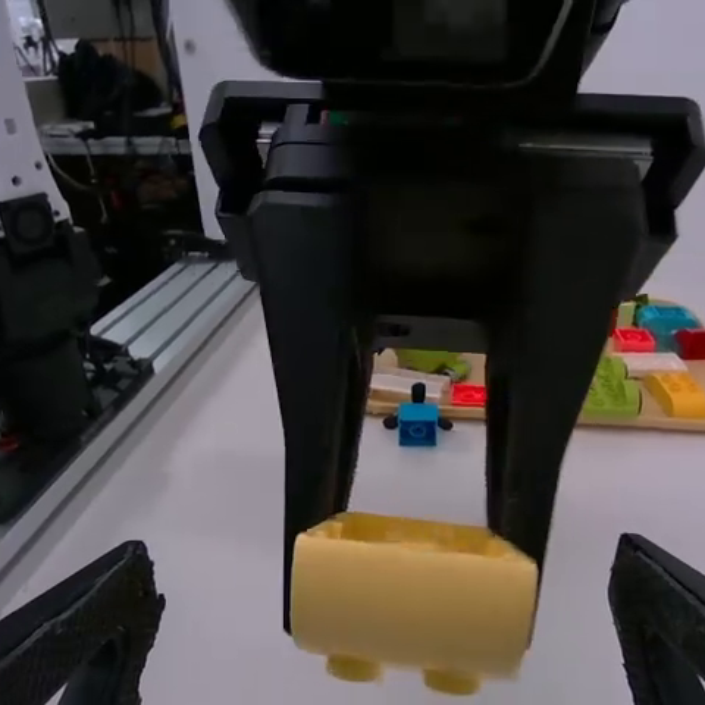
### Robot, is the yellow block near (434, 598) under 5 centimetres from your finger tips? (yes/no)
yes

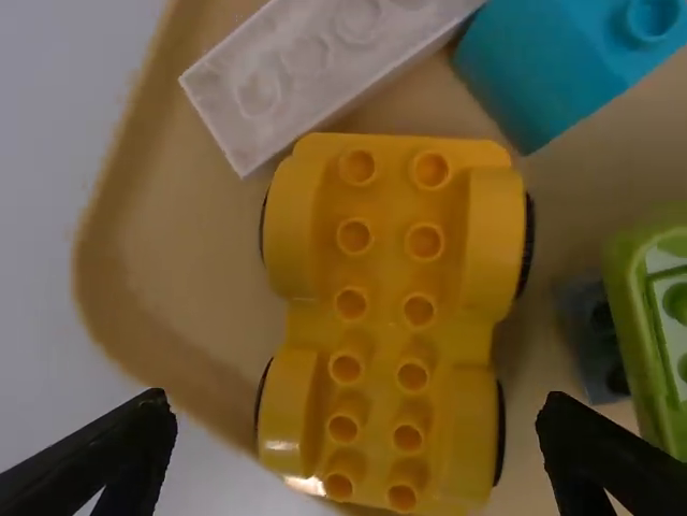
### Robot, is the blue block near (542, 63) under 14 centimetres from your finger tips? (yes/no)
yes

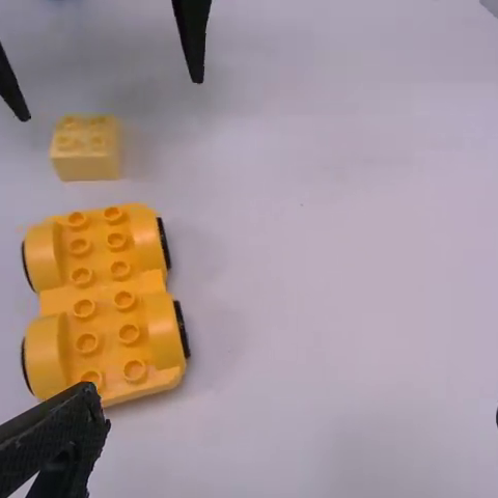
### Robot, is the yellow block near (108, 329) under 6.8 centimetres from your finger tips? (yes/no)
no

